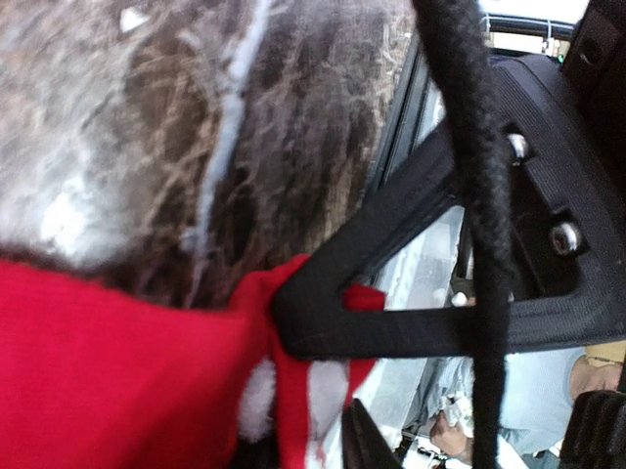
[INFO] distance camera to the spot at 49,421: 3.2 centimetres
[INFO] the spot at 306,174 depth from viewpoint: 8.8 centimetres
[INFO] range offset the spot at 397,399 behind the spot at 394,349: 26.4 centimetres
